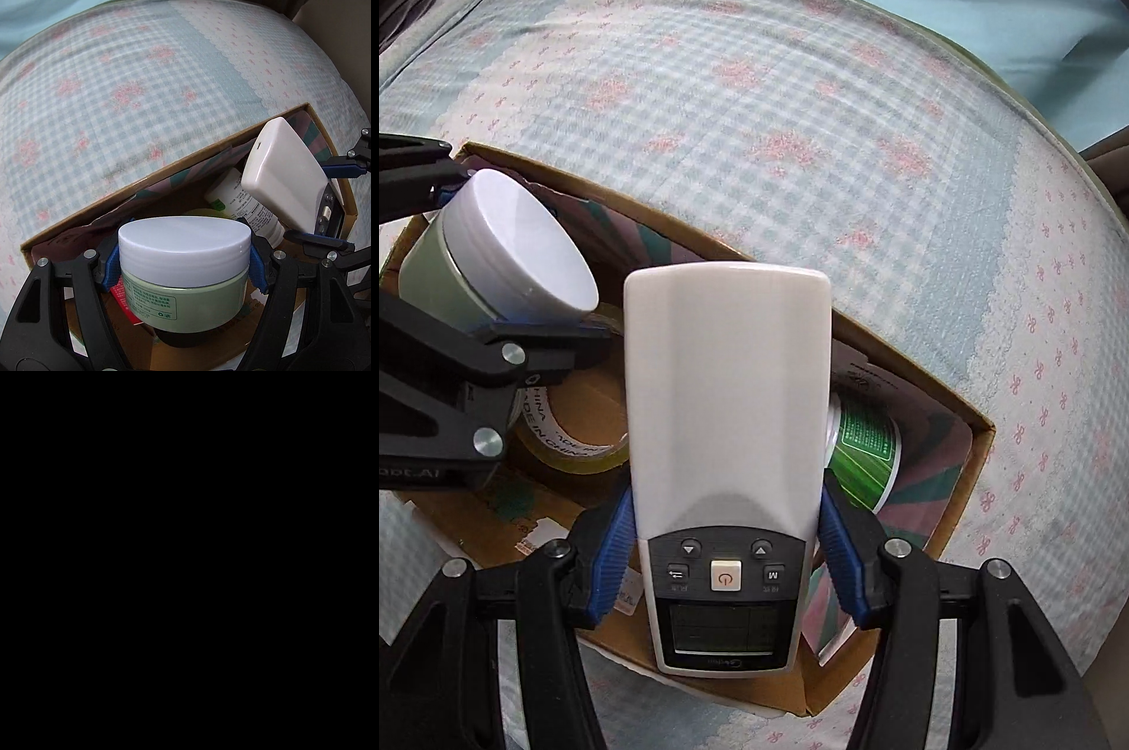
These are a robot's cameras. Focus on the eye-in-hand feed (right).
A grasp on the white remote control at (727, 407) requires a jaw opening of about 5.5 cm.
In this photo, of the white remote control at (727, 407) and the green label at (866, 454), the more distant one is the green label.
